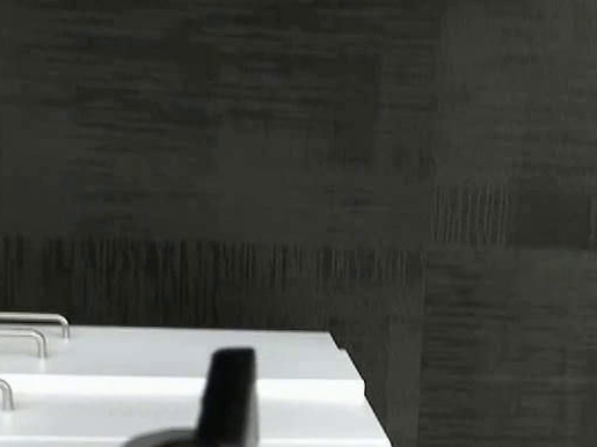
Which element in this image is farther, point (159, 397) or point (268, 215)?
point (268, 215)

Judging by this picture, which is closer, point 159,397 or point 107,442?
point 107,442

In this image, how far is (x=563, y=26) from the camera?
125.8 centimetres

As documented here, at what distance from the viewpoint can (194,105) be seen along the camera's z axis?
4.005 ft

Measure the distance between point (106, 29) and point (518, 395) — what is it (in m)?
0.819

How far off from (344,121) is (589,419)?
2.020 feet

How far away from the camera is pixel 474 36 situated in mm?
1247

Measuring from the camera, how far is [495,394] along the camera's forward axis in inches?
51.48

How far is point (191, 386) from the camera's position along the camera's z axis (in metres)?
0.842

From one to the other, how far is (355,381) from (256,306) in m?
0.398

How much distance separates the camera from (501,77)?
125.7cm

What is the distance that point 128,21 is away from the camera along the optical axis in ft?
3.942

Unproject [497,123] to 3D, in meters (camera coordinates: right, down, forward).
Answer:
(0.294, -0.146, 1.263)

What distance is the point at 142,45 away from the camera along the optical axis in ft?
3.957

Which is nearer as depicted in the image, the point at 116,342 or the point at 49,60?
the point at 116,342

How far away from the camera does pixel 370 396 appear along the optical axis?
4.230ft

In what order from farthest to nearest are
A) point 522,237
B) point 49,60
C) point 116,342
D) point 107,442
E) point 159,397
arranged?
point 522,237 > point 49,60 > point 116,342 > point 159,397 > point 107,442

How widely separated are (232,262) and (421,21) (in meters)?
0.439

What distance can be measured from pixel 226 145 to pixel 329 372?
17.11 inches

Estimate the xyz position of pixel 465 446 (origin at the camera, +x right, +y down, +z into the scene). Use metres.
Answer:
(0.264, 0.353, 1.312)

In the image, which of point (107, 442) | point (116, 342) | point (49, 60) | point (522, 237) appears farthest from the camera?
point (522, 237)

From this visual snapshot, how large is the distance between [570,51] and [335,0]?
354 millimetres

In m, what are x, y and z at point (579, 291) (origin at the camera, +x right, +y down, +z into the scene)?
(0.435, 0.106, 1.303)
